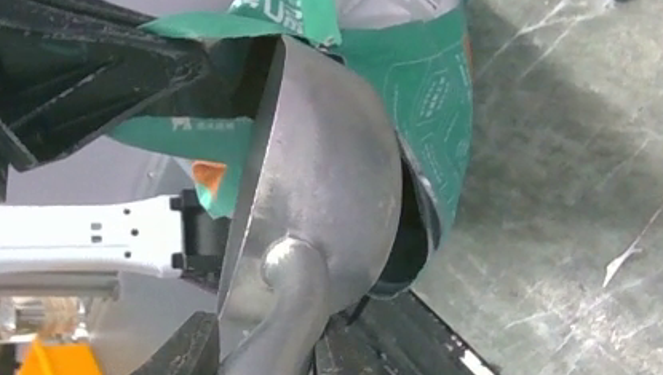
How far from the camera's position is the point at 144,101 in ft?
0.908

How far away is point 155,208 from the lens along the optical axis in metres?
0.551

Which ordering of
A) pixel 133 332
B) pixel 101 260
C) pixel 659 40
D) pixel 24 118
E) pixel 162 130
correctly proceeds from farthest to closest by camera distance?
pixel 133 332 → pixel 101 260 → pixel 659 40 → pixel 162 130 → pixel 24 118

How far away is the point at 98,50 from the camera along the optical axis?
0.257 m

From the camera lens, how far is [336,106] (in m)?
0.180

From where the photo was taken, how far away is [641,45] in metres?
0.479

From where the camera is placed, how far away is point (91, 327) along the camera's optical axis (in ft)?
3.103

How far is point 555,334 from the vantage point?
1.615 feet

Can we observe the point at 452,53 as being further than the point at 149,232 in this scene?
No

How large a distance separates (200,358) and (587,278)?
0.421 meters

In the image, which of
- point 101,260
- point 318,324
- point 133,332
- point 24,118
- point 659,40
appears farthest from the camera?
point 133,332

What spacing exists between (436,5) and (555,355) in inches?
10.18

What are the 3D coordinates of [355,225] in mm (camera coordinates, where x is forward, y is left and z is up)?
(166, -5, -9)

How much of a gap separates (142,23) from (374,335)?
1.318 ft

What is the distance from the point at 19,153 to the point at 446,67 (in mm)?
225

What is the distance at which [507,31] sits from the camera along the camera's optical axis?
0.550 metres

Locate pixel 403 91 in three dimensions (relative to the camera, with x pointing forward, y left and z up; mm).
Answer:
(351, -35, 47)

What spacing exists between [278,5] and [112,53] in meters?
0.083

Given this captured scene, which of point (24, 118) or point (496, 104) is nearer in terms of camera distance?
point (24, 118)

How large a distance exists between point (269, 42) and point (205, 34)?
0.098 ft

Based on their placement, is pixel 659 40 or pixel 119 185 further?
pixel 119 185

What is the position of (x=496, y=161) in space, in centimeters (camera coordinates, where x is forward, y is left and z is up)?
(54.3, -12.5, 1.9)

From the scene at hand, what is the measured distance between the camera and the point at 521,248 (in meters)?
0.519
